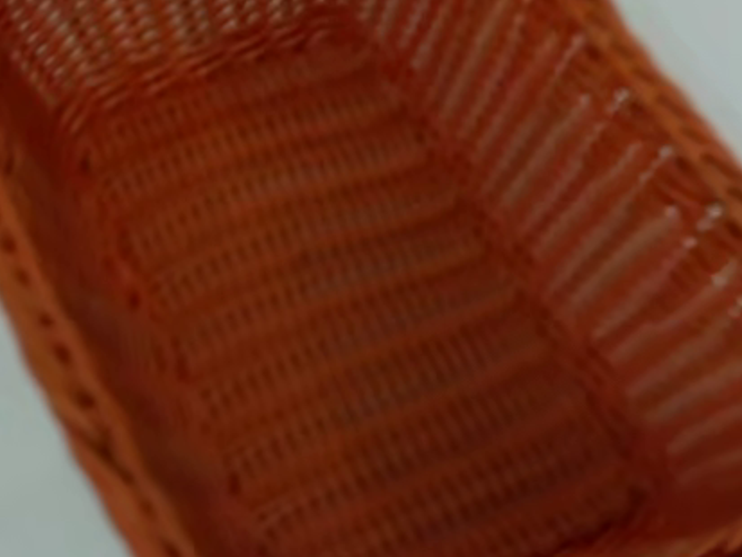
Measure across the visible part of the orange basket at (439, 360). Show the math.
Physical size ≈ 20.2 cm
Edges: (49, 397), (706, 127)
Size in pixels = √((706 - 49)² + (397 - 127)²) = 710 px
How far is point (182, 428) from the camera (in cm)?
33.4
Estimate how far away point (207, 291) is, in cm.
36.3
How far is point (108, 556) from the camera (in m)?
0.334
